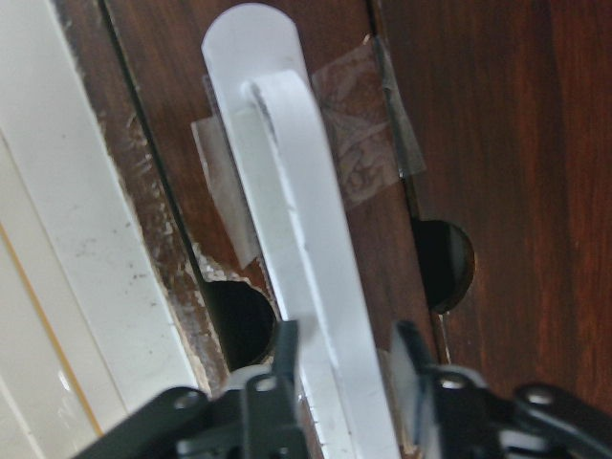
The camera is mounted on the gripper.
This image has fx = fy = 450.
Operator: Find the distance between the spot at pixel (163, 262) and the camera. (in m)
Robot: The depth is 0.146 m.
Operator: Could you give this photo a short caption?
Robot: Gripper reaching for a taped-on handle
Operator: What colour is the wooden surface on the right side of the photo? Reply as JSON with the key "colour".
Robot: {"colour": "dark reddish-brown"}
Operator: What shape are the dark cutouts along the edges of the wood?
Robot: Rounded, roughly semicircular
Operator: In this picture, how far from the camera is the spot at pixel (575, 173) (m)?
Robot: Maybe 0.172 m.
